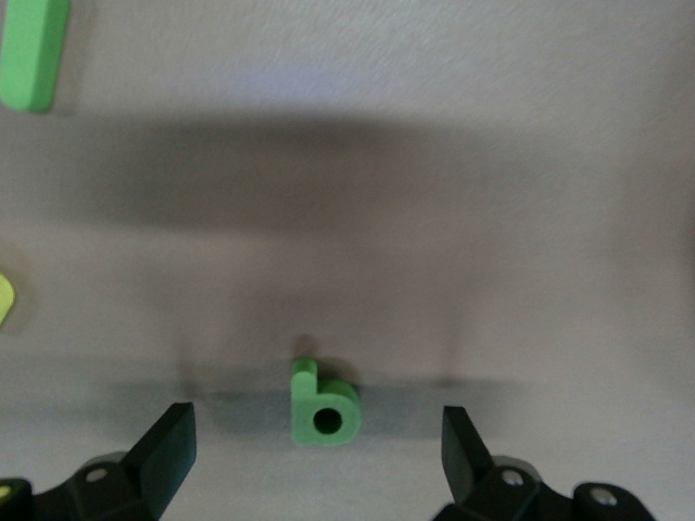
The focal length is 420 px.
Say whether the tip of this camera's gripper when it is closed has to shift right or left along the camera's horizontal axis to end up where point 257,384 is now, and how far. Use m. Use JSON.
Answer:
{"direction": "left", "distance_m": 0.022}

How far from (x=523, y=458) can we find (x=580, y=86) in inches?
5.34

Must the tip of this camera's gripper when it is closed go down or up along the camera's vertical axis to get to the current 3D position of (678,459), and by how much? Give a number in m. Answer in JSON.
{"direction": "down", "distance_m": 0.019}

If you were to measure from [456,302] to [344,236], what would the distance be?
4.3 cm

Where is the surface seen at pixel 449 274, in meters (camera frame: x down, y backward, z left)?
(0.004, -0.135, -0.032)

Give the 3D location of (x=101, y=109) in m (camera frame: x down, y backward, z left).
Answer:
(-0.042, -0.113, 0.068)

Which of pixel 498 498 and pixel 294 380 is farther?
pixel 294 380

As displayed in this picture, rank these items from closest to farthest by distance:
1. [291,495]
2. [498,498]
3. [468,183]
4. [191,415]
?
[498,498] < [468,183] < [191,415] < [291,495]

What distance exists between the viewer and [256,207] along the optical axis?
0.410 ft

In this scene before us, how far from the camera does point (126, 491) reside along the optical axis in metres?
0.099

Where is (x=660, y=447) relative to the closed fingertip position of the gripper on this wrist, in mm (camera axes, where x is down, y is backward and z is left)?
(14, -1, -133)

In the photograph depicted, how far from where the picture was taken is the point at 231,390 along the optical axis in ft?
0.489

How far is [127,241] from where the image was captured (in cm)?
12.7

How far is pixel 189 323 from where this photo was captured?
0.455 feet

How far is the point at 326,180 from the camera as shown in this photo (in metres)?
0.123

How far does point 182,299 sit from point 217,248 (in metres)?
0.022

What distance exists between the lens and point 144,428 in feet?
0.506

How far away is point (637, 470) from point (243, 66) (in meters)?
0.207

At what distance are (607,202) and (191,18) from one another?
128 millimetres

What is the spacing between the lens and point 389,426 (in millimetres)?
157

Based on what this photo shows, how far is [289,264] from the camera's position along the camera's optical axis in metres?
0.132

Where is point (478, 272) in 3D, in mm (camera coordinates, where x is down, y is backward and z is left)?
(3, -135, -41)

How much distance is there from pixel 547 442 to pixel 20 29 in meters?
0.210

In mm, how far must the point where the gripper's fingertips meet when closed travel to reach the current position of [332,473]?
24

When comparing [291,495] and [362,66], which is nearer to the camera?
[362,66]

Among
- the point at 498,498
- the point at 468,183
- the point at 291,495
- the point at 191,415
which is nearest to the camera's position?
the point at 498,498

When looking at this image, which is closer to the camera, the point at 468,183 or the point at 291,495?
the point at 468,183
